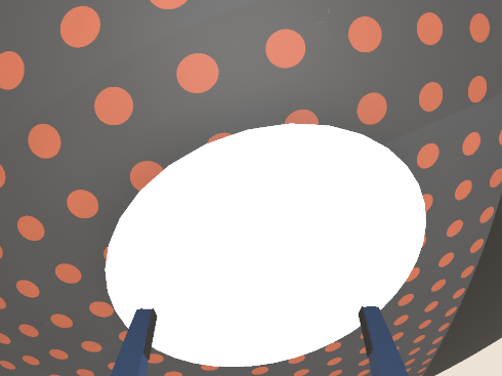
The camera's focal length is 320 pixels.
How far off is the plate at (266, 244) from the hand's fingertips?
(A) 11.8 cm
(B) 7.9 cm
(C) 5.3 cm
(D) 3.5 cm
(C)
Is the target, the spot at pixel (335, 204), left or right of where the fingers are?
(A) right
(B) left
(A)
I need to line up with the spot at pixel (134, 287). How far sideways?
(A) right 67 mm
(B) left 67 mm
(B)
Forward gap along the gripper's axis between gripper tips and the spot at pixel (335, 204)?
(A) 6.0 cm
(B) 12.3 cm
(A)
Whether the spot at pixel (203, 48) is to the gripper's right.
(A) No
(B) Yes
(A)
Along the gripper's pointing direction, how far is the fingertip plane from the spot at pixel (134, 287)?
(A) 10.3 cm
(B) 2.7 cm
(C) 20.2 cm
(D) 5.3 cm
(B)
